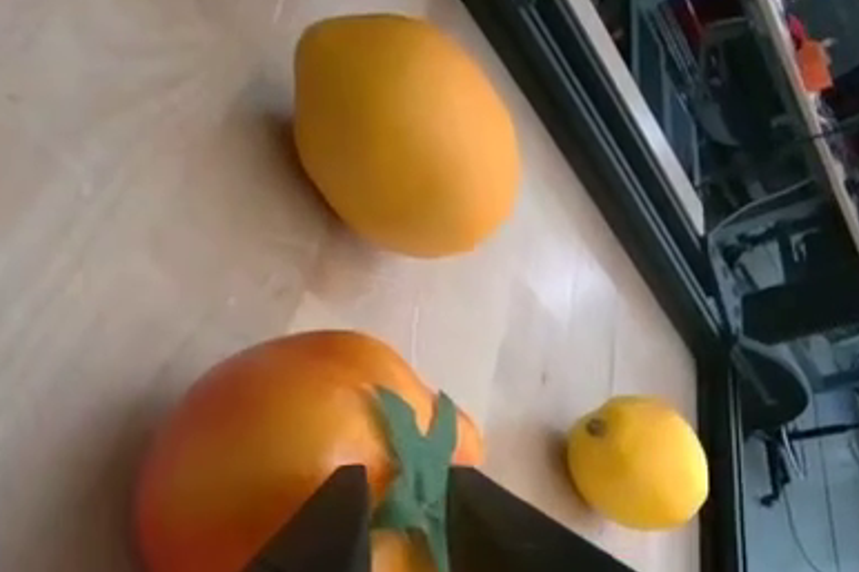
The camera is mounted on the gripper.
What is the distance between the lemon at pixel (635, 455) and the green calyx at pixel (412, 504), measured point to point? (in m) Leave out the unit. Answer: 0.188
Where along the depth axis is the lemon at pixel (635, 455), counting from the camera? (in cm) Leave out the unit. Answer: 27.8
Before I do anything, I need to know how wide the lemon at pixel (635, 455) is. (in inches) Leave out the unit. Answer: 2.2
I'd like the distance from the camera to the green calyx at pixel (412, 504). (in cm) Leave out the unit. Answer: 12.0
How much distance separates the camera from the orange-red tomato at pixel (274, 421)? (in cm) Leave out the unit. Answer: 12.0
